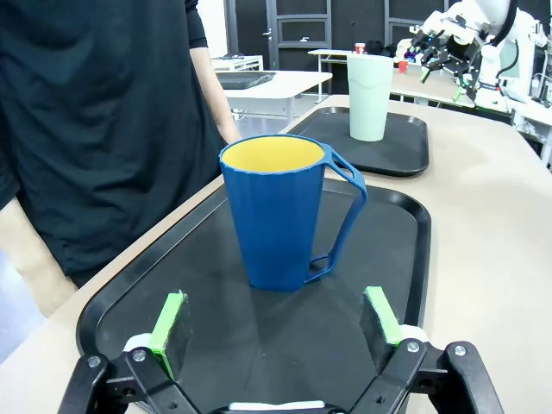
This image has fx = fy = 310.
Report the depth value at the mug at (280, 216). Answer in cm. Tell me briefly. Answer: The z-distance from the camera to the mug at (280, 216) is 21.5cm.
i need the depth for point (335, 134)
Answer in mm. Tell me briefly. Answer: From the lens, point (335, 134) is about 592mm away.
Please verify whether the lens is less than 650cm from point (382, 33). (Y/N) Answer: Y
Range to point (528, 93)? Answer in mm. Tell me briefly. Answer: Along the camera's viewing axis, point (528, 93) is 2366mm out.
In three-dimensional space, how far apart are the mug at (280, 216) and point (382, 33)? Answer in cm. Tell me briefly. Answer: Straight-line distance, the mug at (280, 216) to point (382, 33): 474.8cm.
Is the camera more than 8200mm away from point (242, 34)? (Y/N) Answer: N
